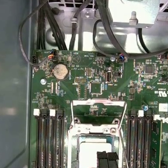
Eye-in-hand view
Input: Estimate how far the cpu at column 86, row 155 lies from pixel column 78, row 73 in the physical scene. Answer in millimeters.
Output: Around 111 mm.
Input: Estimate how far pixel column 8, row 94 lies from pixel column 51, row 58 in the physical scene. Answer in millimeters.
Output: Around 83 mm.
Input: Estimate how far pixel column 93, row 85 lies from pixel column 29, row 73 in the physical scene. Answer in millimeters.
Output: Around 87 mm.
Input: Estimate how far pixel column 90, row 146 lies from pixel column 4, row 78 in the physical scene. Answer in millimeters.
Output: Around 135 mm.
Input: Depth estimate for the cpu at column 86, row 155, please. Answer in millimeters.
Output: Maybe 226 mm.
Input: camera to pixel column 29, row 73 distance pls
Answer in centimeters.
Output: Around 23.9 cm.
